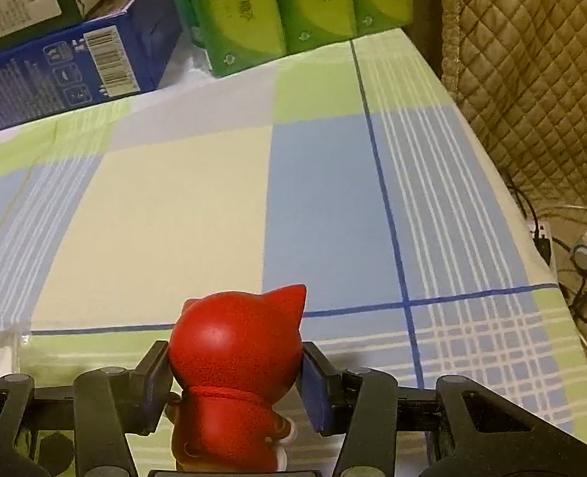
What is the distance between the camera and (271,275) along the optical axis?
0.782 ft

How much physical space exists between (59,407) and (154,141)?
0.966 feet

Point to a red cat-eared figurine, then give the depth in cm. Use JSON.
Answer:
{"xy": [235, 368], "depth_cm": 11.3}

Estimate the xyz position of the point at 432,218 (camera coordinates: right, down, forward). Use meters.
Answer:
(0.084, -0.012, 0.252)

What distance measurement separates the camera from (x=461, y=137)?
0.300 meters

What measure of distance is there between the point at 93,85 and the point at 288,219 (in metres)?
0.271

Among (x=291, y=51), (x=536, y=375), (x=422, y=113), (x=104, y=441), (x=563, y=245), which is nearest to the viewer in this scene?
(x=104, y=441)

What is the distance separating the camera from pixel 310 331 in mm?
212

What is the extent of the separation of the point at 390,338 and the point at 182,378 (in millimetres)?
118

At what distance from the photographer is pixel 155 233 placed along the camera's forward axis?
0.883ft

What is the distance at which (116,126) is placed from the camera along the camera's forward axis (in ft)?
1.193

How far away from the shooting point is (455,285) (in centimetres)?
21.9

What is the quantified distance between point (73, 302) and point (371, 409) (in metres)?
0.217

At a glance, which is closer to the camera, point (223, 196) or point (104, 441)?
point (104, 441)

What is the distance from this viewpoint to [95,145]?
13.75 inches

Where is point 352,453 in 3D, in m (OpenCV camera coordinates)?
(0.011, 0.035, 0.065)

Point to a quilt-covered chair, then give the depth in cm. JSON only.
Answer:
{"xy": [545, 20], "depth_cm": 46.0}

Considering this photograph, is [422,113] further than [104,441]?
Yes

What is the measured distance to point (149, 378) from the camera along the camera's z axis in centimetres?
10.1
